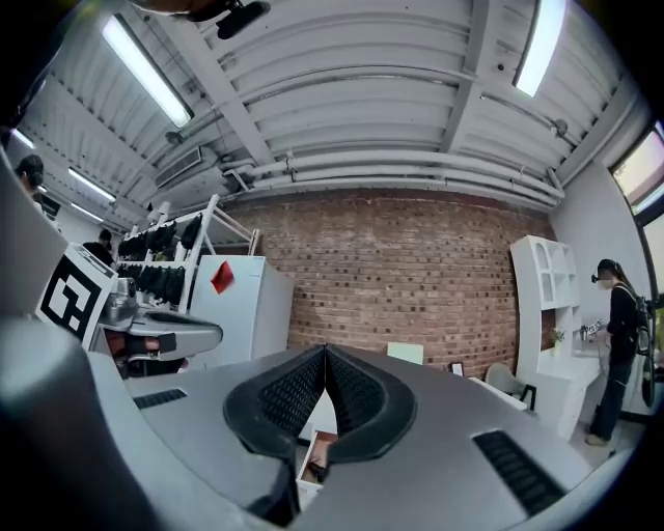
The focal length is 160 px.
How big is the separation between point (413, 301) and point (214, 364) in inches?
54.73

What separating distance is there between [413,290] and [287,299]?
0.98m

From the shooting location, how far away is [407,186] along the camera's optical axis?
1.39 meters

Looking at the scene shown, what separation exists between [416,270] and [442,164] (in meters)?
1.00

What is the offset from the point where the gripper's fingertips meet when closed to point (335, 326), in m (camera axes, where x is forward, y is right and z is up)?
(1.085, 0.046, -0.411)

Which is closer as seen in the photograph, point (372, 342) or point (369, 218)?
point (372, 342)

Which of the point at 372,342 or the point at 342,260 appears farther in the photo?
the point at 342,260

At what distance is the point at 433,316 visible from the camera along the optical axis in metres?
1.07

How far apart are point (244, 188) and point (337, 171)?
1.03 meters

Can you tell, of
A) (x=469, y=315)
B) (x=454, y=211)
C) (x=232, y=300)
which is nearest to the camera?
(x=232, y=300)

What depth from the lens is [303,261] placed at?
1379 mm

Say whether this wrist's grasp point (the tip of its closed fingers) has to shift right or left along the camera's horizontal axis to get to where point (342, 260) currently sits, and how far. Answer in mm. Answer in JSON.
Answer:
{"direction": "right", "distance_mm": 110}

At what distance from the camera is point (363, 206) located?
1.42m

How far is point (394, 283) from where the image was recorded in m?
1.20

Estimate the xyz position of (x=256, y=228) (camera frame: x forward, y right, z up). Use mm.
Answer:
(1576, -794, 415)

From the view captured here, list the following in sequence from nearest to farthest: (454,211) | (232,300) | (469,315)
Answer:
(232,300)
(469,315)
(454,211)

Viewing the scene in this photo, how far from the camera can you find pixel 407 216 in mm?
1323

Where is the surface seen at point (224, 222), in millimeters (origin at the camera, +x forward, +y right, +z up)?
(1093, -846, 358)

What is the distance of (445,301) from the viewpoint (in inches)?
42.64

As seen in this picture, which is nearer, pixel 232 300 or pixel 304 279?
pixel 232 300

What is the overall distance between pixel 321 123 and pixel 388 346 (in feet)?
6.36

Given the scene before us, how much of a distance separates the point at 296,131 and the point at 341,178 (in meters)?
0.67

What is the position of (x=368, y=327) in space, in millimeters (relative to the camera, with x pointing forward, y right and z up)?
(1147, 293, -461)

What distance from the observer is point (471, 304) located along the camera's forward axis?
1.03 m

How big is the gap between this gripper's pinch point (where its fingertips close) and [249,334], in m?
0.75

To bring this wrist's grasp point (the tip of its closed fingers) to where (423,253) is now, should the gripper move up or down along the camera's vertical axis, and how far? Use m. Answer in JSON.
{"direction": "up", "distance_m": 0.168}

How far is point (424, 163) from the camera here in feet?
3.75
